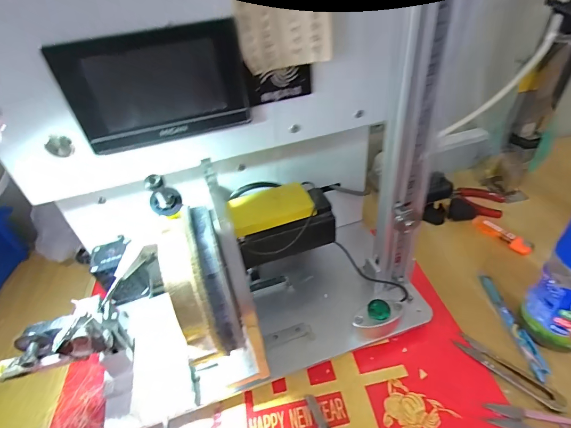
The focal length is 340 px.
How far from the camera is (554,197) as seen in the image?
526mm

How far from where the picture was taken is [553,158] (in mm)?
594

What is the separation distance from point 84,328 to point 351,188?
330 mm

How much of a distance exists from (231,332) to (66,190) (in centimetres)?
24.1

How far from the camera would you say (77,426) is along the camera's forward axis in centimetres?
33.6

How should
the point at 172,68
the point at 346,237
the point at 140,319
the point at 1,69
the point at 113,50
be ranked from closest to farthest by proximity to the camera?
the point at 113,50
the point at 172,68
the point at 1,69
the point at 140,319
the point at 346,237

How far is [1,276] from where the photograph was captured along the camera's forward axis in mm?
496

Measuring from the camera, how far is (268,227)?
35.4cm

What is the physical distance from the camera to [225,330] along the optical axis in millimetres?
225

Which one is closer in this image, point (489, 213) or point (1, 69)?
point (1, 69)

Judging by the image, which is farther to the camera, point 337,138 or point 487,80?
point 487,80

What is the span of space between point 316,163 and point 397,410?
28.3 centimetres

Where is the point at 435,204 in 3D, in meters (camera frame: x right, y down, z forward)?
(0.236, -0.015, 0.528)

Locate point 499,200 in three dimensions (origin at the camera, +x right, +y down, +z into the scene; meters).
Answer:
(0.341, -0.022, 0.535)

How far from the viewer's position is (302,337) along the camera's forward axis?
0.368m

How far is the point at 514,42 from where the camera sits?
529mm

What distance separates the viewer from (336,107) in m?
0.346

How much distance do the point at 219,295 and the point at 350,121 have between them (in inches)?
9.01

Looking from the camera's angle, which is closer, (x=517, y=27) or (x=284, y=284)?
(x=284, y=284)

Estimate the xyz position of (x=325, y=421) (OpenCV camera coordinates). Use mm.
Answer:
(37, 196, 317)

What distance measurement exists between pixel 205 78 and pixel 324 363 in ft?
0.998

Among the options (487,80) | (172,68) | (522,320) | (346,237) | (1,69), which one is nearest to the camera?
(172,68)

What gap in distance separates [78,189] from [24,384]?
0.708 ft
